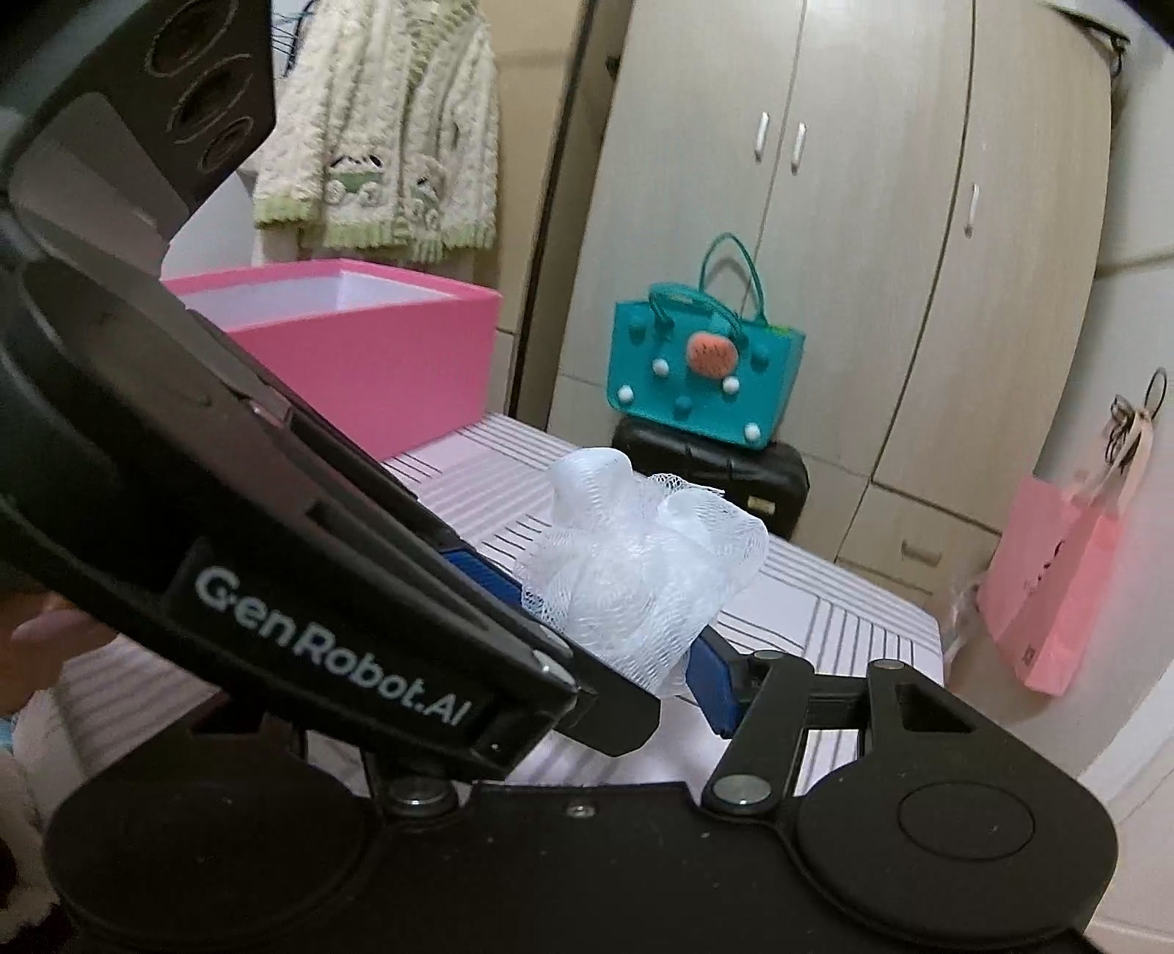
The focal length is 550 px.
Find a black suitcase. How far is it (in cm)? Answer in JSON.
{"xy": [764, 481], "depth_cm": 86.2}
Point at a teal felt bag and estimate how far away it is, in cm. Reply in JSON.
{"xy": [690, 365], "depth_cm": 84.6}
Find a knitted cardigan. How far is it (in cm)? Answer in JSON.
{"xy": [381, 150], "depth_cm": 83.8}
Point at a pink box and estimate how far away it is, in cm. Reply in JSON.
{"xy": [389, 352], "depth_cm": 31.7}
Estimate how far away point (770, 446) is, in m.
0.951
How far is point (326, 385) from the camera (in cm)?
28.2
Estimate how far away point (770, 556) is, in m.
0.353
